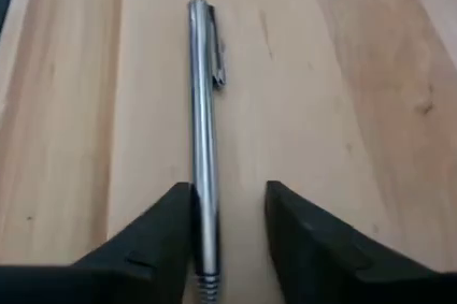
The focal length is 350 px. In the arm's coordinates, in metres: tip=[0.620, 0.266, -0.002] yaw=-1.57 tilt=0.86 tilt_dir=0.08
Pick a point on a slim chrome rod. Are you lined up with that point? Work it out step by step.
Slim chrome rod: pixel (202, 114)
Where the gripper would land, going straight down: (229, 194)
Error right in the picture ≈ -0.007 m
Error up in the picture ≈ 0.018 m
Picture right, in the arm's axes = (cos(yaw), sin(yaw)) = (cos(-1.57), sin(-1.57)) = (0.001, -1.000)
Picture up, in the arm's axes = (-sin(yaw), cos(yaw)) = (1.000, 0.001)
Move = error right · picture right + error up · picture up = -0.007 · (0.001, -1.000) + 0.018 · (1.000, 0.001) = (0.018, 0.007) m
New position = tip + move = (0.620, 0.266) + (0.018, 0.007) = (0.638, 0.273) m
Distance to move = √(0.018² + 0.007²) = 0.019 m
Lined up (within 0.02 m)? 0.019 < 0.02, so yes
